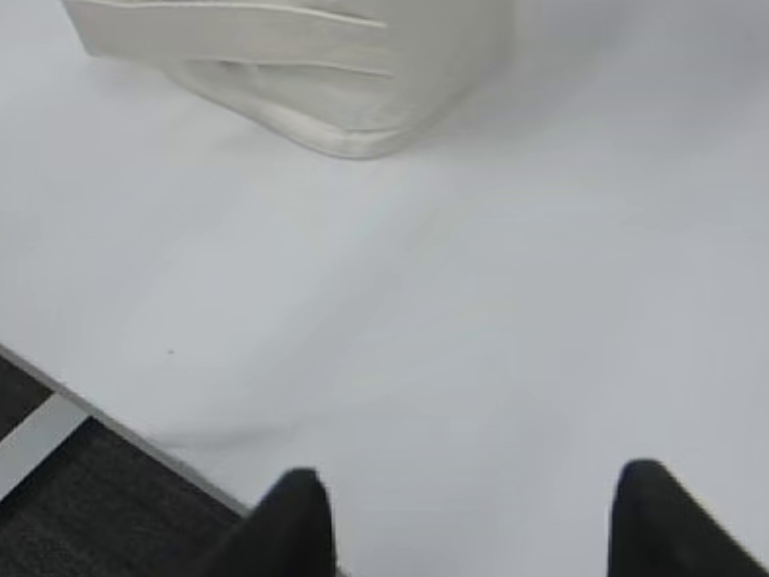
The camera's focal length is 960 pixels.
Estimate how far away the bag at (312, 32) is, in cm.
44.4
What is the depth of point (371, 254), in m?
0.423
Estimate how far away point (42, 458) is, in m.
1.209
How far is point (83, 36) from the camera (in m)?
0.426
